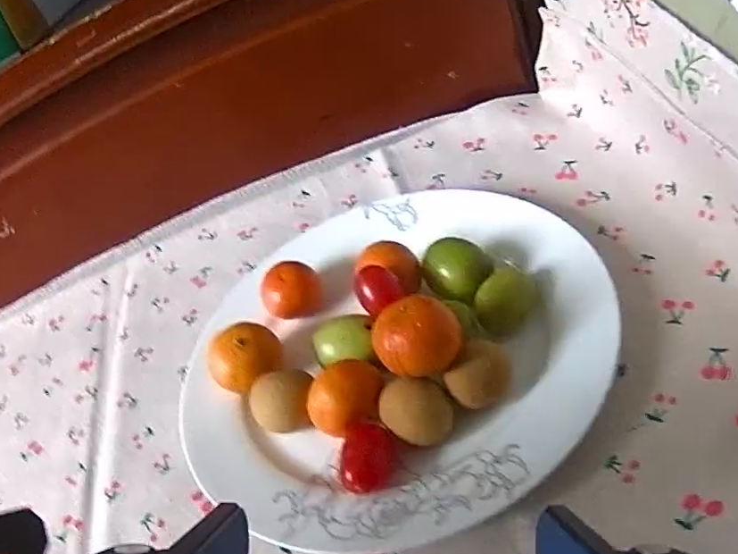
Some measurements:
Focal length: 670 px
Would it be wrong to call the small red tomato at (370, 451) the smaller one compared with the white plate at (499, 451)?
1) no
2) yes
-> 1
From one position equally far from both, which of the white plate at (499, 451) or the small red tomato at (370, 451) would only fit entirely in the frame at a wider zoom?
1) the small red tomato
2) the white plate
-> 2
If the camera had to face away from the white plate at (499, 451), which way would it rotate, right or left?
1) left
2) right
-> 1
If a hook dragged the white plate at (499, 451) horizontally until it reached the nearer side edge of the picture, would it move left or right?
1) right
2) left
-> 1
